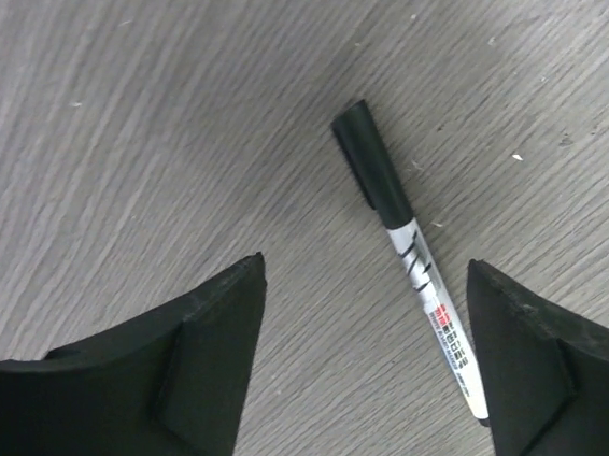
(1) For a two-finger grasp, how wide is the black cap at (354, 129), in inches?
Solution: 0.5 inches
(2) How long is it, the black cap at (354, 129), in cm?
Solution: 4.1 centimetres
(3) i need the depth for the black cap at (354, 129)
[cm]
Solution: 14.2 centimetres
